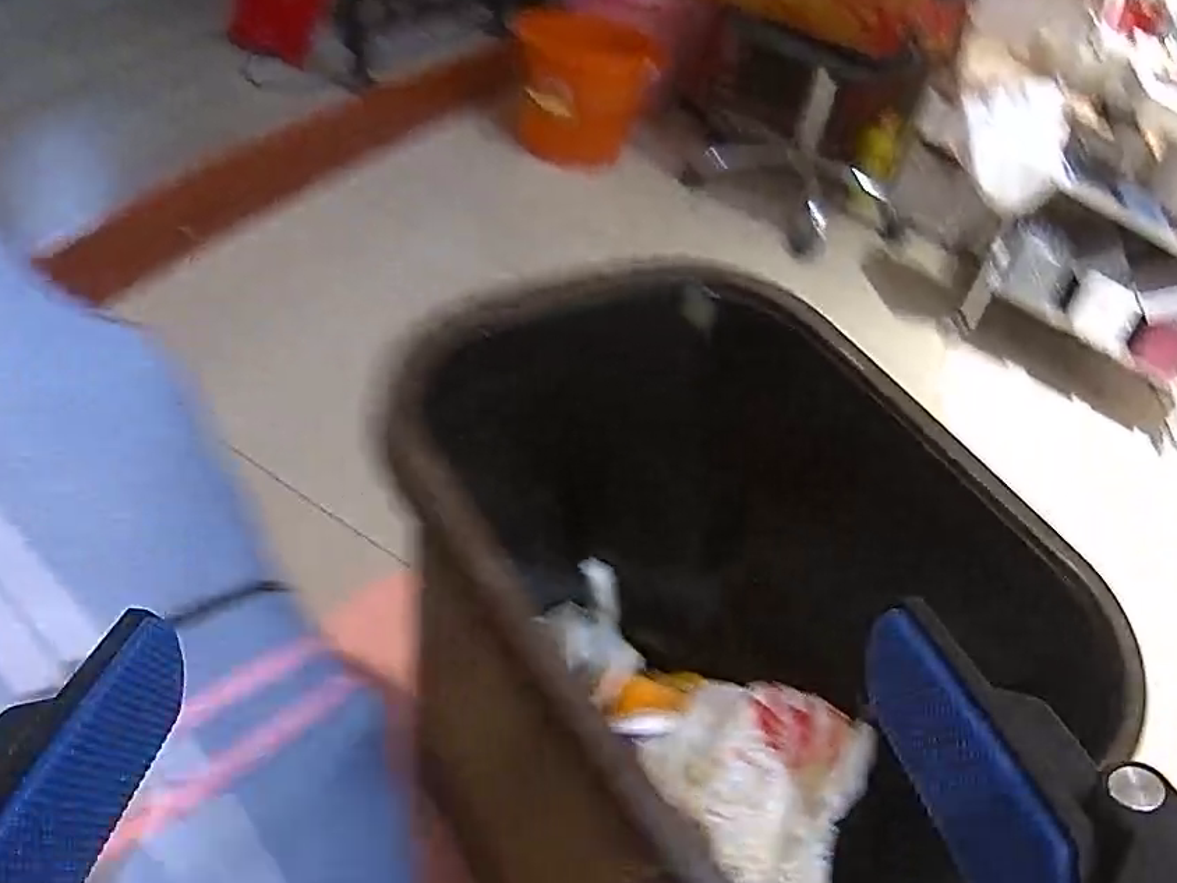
Q1. Give me the direct distance from the bin near (x=672, y=423) to the orange bucket near (x=587, y=71). Tell me briefly.
A1. My estimate is 1320 mm.

Q2. Teleop here, how wide is the orange bucket so I can set the jaws? Tell me briefly.
A2. Somewhere near 249 mm.

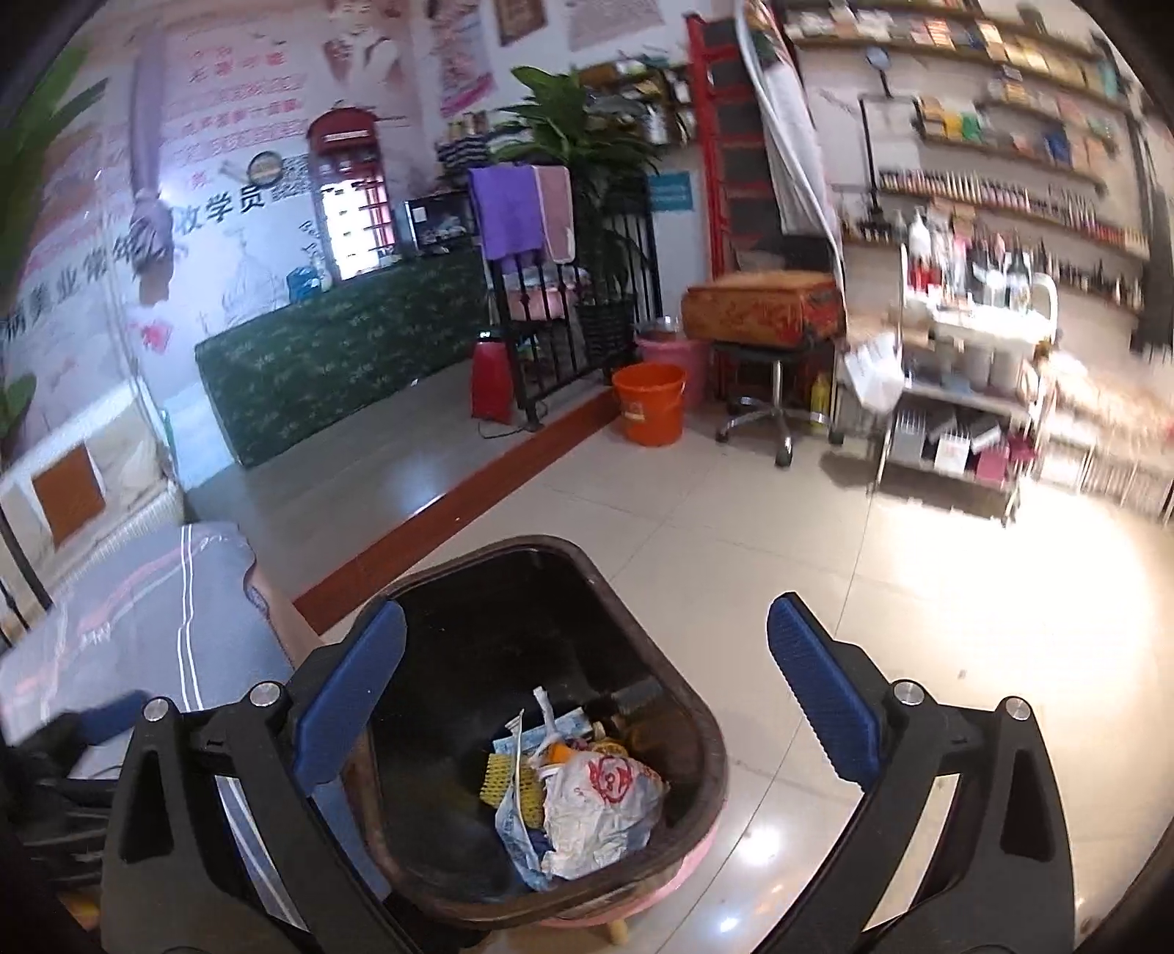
Q3. Give me the direct distance from the orange bucket near (x=650, y=392) to the bin near (x=511, y=617). Tell me briefly.
A3. My estimate is 1313 mm.

